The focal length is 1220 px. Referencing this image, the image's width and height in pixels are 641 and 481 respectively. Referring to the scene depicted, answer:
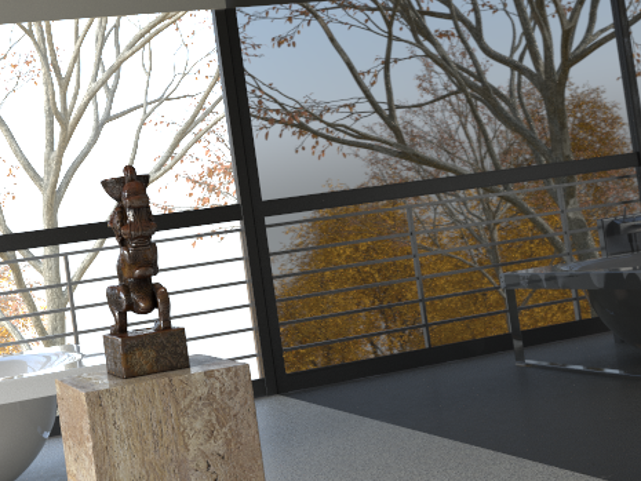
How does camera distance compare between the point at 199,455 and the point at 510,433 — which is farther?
the point at 510,433

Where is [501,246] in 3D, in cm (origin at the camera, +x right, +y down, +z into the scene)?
(63, 2, 429)

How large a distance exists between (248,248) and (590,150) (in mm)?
3365

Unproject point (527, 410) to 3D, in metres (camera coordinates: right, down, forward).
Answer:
(0.71, 0.58, 4.28)

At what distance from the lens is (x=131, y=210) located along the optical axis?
7.17 feet

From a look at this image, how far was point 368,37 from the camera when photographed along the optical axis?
16.6 ft

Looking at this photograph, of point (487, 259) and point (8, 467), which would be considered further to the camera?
point (8, 467)

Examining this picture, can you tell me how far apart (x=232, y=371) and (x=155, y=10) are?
483 centimetres

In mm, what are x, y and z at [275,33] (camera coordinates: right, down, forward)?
(-230, -1044, 6118)

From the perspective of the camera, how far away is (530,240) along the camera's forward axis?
13.5 feet

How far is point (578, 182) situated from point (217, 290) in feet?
16.8

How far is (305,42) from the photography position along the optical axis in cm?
575

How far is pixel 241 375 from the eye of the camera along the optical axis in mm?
2128

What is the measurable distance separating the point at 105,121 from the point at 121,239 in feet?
62.2

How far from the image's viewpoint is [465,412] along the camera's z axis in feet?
15.5

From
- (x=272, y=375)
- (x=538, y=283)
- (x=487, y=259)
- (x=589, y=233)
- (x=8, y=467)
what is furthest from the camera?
(x=272, y=375)

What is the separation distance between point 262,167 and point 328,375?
1.23 metres

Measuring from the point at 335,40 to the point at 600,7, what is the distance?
2014 mm

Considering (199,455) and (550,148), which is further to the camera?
(550,148)

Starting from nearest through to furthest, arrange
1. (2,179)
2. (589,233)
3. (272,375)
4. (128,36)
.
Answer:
(589,233) < (272,375) < (2,179) < (128,36)

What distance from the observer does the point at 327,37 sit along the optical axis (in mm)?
5490

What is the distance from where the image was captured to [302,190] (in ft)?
19.9

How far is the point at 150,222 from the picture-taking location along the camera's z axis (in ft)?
7.20
